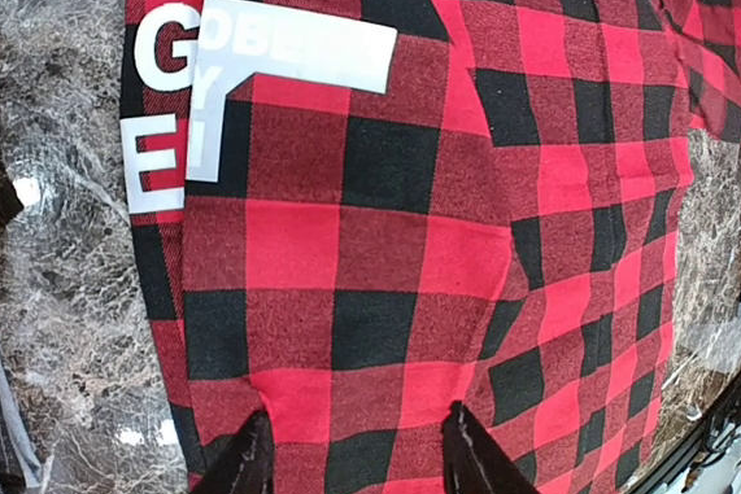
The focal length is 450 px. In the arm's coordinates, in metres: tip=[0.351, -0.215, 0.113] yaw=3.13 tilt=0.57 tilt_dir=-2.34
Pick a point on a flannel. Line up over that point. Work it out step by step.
Flannel: pixel (535, 1)
Going straight down, the gripper lands at: (270, 324)
Error right in the image ≈ 0.154 m
Error up in the image ≈ 0.162 m
Image right, in the arm's axes = (cos(yaw), sin(yaw)) = (cos(3.13), sin(3.13)) = (-1.000, 0.012)
Image up, in the arm's axes = (-sin(yaw), cos(yaw)) = (-0.012, -1.000)
Move = error right × image right + error up × image up = 0.154 × (-1.000, 0.012) + 0.162 × (-0.012, -1.000) = (-0.156, -0.160) m
Target = tip + move = (0.351, -0.215) + (-0.156, -0.160) = (0.195, -0.375) m
Distance to move = √((-0.156)² + (-0.160)²) = 0.223 m
Lined up already (within 0.02 m)? 0.223 ≥ 0.02, so no
